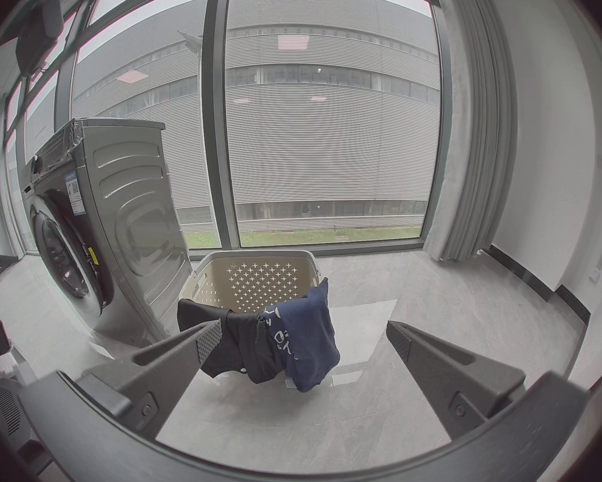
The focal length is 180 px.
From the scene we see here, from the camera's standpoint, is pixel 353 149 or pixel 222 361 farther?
pixel 353 149

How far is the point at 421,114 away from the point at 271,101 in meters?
0.968

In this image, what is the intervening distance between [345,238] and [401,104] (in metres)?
0.984

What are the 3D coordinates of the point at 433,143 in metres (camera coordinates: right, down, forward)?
(0.940, -0.674, 0.980)

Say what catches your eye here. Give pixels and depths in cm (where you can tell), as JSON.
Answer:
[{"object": "black garment", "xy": [237, 343], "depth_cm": 39.8}, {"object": "curtain", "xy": [471, 140]}]

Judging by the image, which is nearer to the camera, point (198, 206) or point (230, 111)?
point (230, 111)

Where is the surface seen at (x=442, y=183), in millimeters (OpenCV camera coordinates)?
(999, -399, 1029)

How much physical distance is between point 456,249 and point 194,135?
182.4cm

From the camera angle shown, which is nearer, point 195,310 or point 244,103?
point 195,310

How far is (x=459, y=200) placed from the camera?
0.855m

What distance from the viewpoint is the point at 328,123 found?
89.8cm

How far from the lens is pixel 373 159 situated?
1.016 m

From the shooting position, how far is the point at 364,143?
969mm

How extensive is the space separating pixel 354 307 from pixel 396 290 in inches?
10.91

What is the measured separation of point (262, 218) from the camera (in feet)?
3.734

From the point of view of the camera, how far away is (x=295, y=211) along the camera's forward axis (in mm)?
1137

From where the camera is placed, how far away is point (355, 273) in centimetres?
104.1

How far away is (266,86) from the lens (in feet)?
2.523
